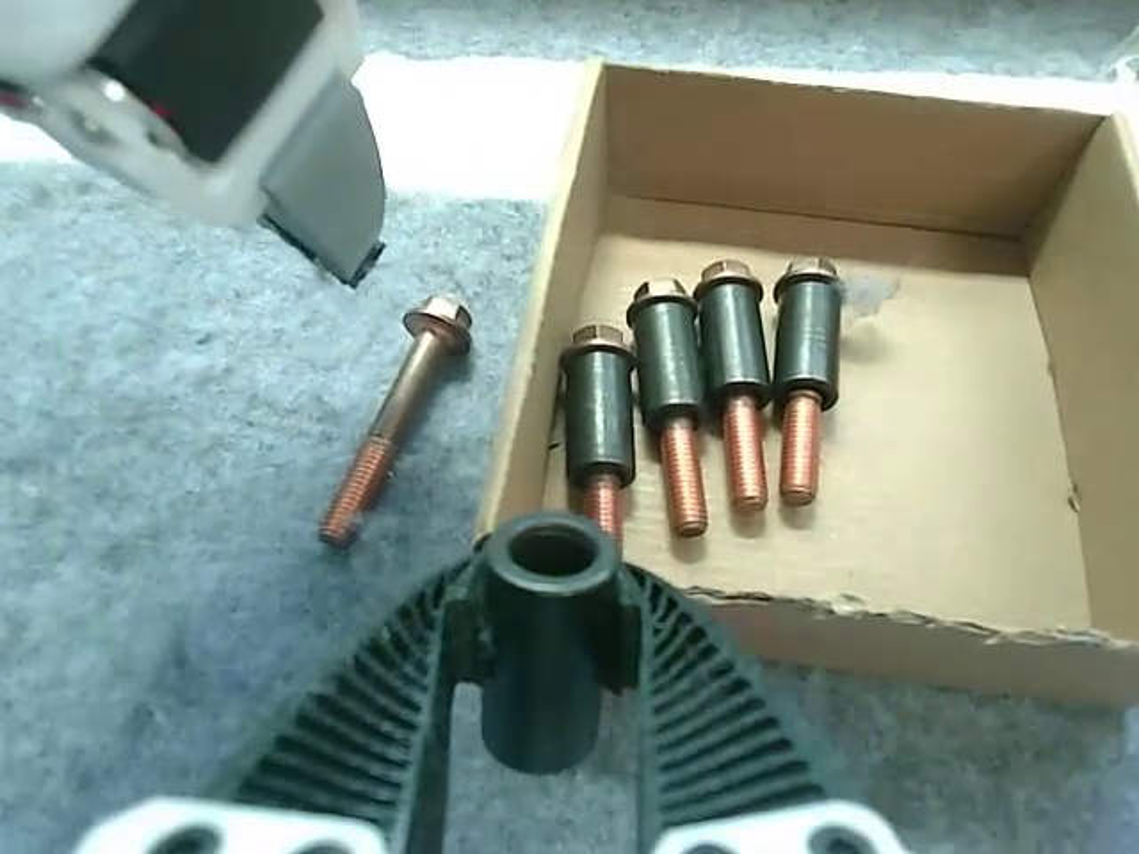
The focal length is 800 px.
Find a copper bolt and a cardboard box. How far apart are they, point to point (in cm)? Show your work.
Copper bolt: at (805, 404), depth ≈ 21.4 cm
Cardboard box: at (963, 555), depth ≈ 20.5 cm
Difference in the image plane ≈ 5.4 cm
Depth difference = 21.4 - 20.5 = 0.9 cm
Total distance = √(difference in the image plane² + depth difference²) = √(5.4² + 0.9²) = 5.5 cm
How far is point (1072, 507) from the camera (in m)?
0.21
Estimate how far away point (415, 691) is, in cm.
9.4
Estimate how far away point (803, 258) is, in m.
0.23
